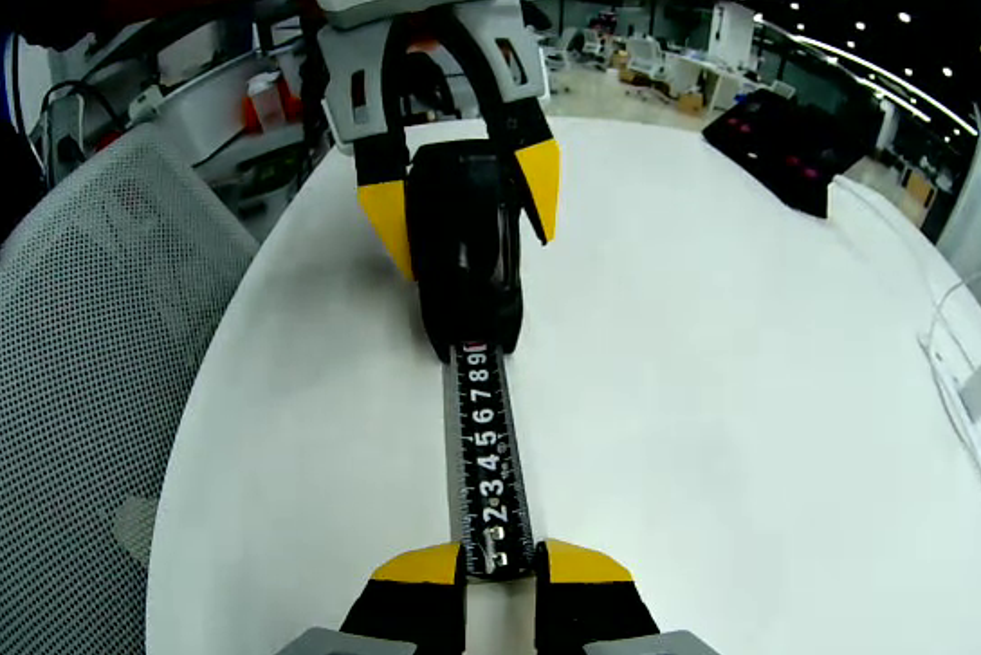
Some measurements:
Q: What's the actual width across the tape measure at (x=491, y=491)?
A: approximately 2.3 centimeters
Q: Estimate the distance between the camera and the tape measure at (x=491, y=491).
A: approximately 12.9 centimeters
